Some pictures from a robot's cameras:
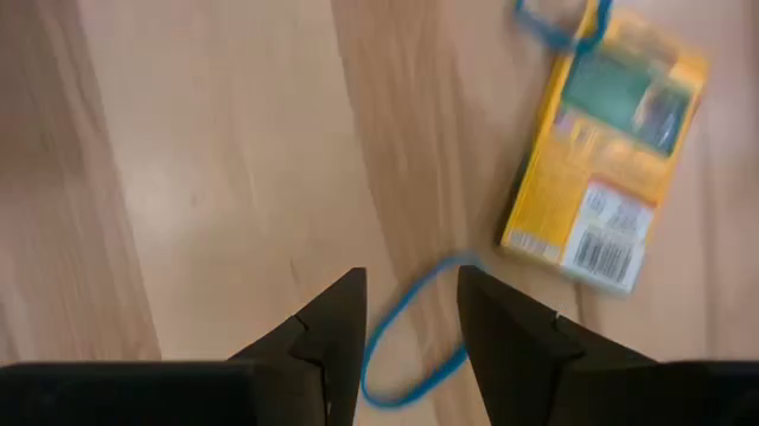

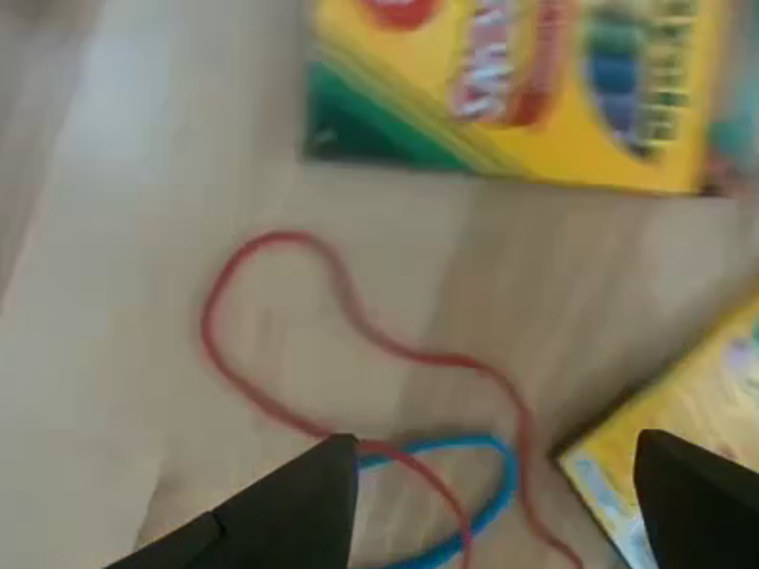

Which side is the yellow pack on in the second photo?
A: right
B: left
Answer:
A: right
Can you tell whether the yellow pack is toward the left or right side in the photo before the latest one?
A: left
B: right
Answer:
B: right
